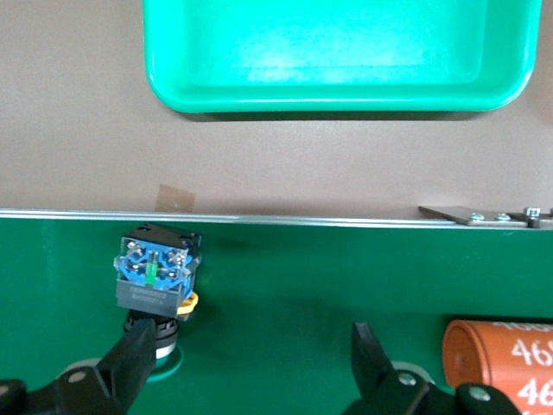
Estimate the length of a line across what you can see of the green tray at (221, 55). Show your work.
Real size ≈ 25.3 cm
Edges: (145, 56), (534, 56)
Size in pixels = 534 - 145 = 389 px
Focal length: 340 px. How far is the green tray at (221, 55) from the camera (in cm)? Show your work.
Depth = focal length * real size / size in pixels = 340 * 25.3 / 389 = 22.1 cm
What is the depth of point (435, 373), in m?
0.196
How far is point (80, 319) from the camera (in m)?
0.203
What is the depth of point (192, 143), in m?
0.255
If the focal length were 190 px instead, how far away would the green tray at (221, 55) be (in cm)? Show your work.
Depth = focal length * real size / size in pixels = 190 * 25.3 / 389 = 12.4 cm
